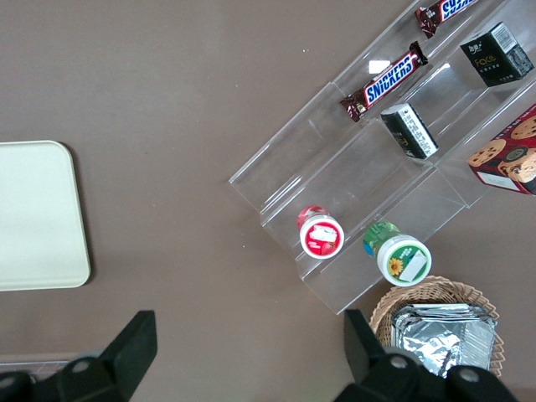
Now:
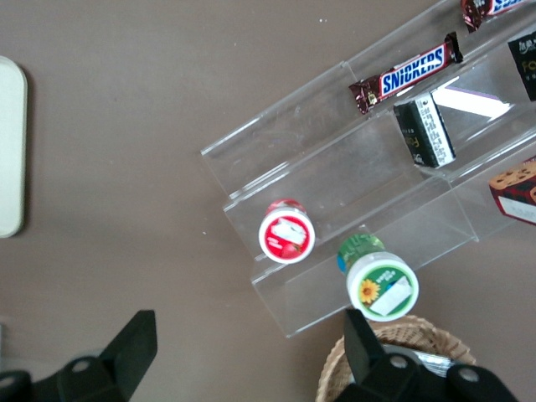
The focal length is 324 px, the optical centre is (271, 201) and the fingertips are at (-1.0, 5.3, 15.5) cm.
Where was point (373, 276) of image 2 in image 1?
[396, 254]
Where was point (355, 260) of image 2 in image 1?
[380, 246]
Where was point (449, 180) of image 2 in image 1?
[437, 166]
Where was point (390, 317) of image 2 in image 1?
[415, 281]
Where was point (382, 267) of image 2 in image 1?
[401, 247]
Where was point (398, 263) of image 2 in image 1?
[412, 241]
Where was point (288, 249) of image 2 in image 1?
[325, 248]
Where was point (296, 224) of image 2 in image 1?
[327, 227]
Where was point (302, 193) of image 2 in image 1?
[322, 199]
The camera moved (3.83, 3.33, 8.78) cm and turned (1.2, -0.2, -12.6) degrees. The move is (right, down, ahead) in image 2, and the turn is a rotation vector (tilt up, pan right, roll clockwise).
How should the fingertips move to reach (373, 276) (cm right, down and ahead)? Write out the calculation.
Same point in image 1: (396, 254)
Lens distortion: small, but the point shifts too little to triangulate reliably
Depth by eye: about 25.6 cm
Right of the camera = (x - centre x) * depth / focal length = (373 - 271) * 25.6 / 324 = 8.1 cm
Down from the camera = (y - centre y) * depth / focal length = (276 - 201) * 25.6 / 324 = 5.9 cm
From the fingertips = (right, down, depth) - fingertips = (8.1, 5.9, 25.6) - (-1.0, 5.3, 15.5) = (9.1, 0.6, 10.1) cm
Would closing now pinch that exact spot? no
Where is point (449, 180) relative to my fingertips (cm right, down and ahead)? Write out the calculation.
Same point in image 1: (437, 166)
Lens distortion: small
With the camera's turn undone = (437, 166) rotated by (-1.2, 0.2, 12.6) degrees = (441, 210)
Parallax in y = 210 - 180 = 30 px
Pixels from centre = 210 - 201 = 9 px
Depth = (focal length * move down - pixels from centre * move ahead) / parallax = (324 * 3.33 - 9 * 8.78) / 30 = (1078.92 - 79.02) / 30 = 999.9 / 30 = 33.3 cm
Right of the camera = (x - centre x) * depth / focal length = (449 - 271) * 33.3 / 324 = 18.3 cm
Down from the camera = (y - centre y) * depth / focal length = (180 - 201) * 33.3 / 324 = -2.2 cm
From the fingertips = (right, down, depth) - fingertips = (18.3, -2.2, 33.3) - (-1.0, 5.3, 15.5) = (19.3, -7.5, 17.8) cm
Would closing now pinch that exact spot? no
